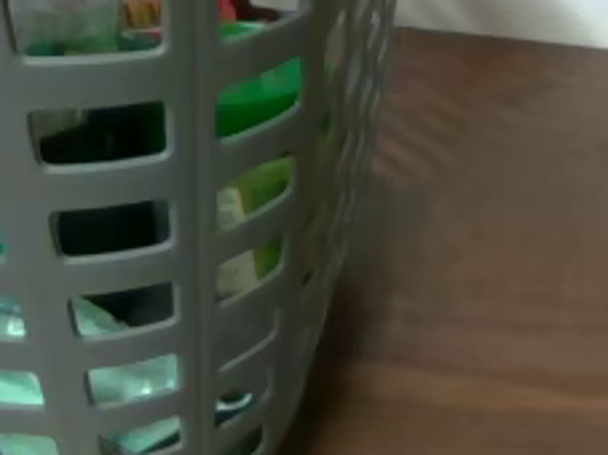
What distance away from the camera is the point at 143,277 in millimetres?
189

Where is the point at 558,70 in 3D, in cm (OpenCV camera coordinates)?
(17.0, -10.5, 56.0)

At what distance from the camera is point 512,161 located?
0.465 m

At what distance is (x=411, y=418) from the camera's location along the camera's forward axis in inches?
12.79

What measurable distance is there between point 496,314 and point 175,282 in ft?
0.679

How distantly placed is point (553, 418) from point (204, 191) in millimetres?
197

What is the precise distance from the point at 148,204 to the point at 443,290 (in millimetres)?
212

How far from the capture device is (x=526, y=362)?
0.344 meters

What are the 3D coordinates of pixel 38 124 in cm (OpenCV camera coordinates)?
(-4.8, -2.0, 17.5)

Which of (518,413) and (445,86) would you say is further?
(445,86)

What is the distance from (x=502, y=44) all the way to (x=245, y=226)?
0.445 metres

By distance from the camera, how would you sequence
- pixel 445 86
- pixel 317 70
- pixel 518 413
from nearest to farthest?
1. pixel 317 70
2. pixel 518 413
3. pixel 445 86

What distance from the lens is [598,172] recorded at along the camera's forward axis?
45.6 cm

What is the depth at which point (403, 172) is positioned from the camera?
460 mm

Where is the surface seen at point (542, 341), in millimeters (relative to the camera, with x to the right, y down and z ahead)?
(98, 47, 353)

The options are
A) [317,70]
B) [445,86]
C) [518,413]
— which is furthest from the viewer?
[445,86]

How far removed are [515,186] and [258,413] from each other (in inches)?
9.62

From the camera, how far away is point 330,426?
324 millimetres

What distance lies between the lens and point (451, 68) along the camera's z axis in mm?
560

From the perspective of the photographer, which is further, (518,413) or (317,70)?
(518,413)

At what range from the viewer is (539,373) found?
13.31 inches

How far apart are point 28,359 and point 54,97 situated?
0.227 ft
